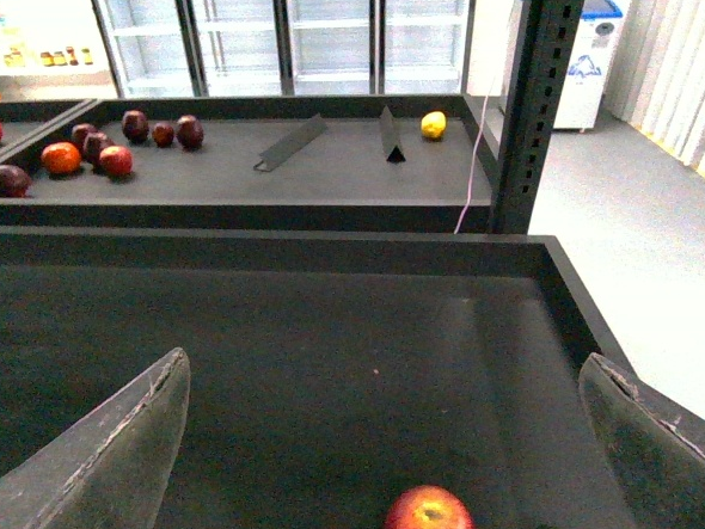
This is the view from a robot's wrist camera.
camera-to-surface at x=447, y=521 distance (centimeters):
40
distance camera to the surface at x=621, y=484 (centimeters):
9
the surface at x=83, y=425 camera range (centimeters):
7
